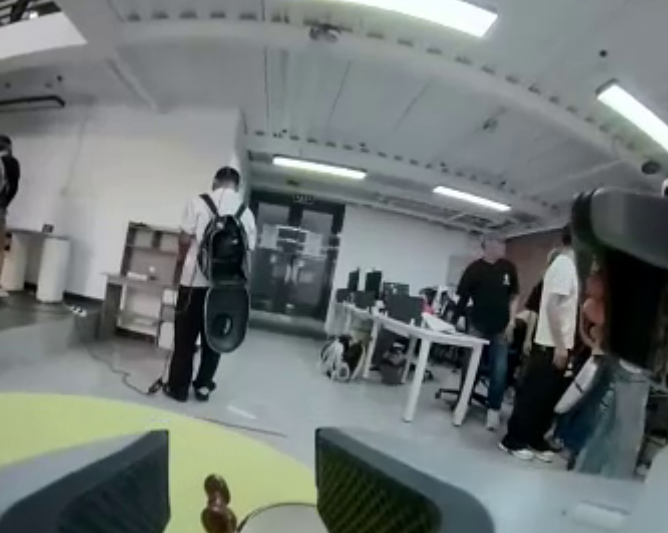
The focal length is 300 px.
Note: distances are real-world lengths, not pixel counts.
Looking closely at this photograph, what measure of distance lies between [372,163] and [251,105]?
2.007m

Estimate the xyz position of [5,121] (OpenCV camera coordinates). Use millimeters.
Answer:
(-4570, -2331, 2540)

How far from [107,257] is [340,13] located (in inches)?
134.17

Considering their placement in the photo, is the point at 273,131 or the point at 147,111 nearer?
the point at 147,111

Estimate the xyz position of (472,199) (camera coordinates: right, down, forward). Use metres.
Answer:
(2.071, -0.992, 4.514)

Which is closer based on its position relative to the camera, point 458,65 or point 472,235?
point 458,65

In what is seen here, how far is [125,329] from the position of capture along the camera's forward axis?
2795 millimetres

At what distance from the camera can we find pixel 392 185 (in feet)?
17.659

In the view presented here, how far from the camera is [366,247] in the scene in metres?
6.015

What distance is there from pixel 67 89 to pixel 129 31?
5.974 ft

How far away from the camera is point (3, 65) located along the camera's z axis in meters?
1.619

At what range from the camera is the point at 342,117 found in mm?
3650

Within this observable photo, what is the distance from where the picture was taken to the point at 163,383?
1.959 metres

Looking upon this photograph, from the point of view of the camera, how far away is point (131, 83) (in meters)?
2.512

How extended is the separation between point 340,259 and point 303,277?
776 mm

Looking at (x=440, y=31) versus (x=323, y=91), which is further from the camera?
(x=323, y=91)

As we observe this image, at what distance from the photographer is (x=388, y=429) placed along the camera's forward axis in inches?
93.08

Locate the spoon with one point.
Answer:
(215, 509)
